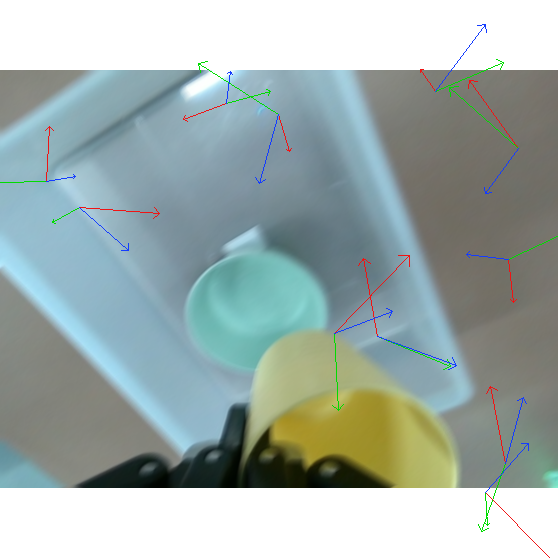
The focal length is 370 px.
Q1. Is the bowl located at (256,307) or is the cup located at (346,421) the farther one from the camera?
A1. The bowl.

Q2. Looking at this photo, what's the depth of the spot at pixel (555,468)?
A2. 17.7 in.

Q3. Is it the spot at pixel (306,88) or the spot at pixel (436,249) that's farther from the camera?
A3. The spot at pixel (436,249).

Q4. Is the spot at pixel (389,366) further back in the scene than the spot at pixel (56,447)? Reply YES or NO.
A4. NO.

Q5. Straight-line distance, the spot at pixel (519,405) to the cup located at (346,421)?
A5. 12.5 in.

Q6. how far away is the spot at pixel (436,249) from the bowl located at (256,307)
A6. 6.9 in.

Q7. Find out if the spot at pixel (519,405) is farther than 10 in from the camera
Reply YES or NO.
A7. YES.

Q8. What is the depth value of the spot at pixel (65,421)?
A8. 16.4 in.

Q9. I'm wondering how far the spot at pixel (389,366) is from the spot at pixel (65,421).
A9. 14.6 in.

